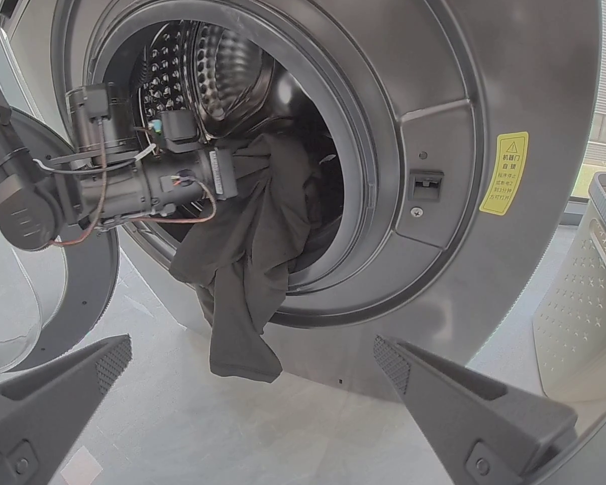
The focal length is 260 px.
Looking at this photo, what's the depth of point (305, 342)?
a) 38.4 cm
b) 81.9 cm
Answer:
a
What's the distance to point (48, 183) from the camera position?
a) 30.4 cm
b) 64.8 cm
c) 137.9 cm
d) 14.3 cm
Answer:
d
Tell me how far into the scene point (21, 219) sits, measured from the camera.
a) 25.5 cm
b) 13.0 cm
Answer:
b
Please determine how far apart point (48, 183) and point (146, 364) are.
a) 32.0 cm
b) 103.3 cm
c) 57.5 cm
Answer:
c
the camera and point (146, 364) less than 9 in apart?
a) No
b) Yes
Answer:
a
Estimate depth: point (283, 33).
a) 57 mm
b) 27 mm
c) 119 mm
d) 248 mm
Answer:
c
